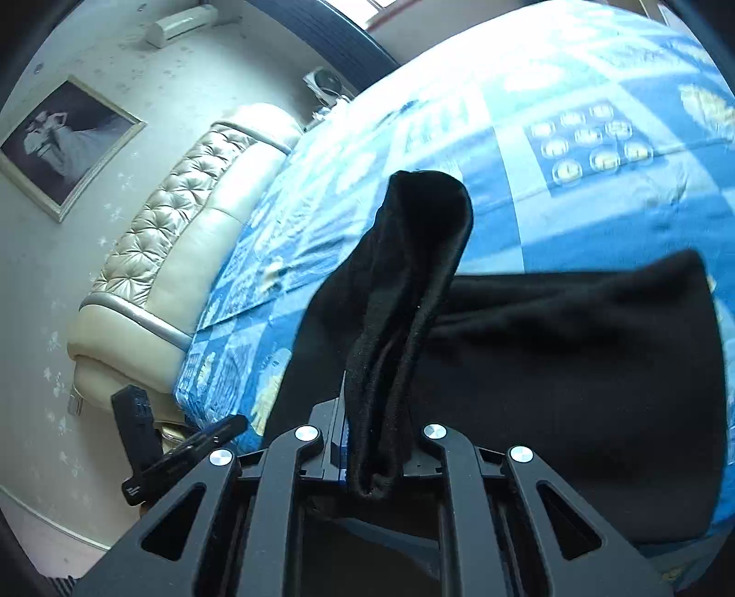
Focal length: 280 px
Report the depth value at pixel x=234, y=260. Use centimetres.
Roughly 109.6 cm from the viewpoint.

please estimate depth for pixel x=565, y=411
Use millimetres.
It's 143 mm away.

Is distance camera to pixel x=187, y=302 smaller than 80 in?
Yes

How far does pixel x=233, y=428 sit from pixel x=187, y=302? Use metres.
approx 1.034 m

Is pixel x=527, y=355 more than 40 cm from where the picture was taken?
No

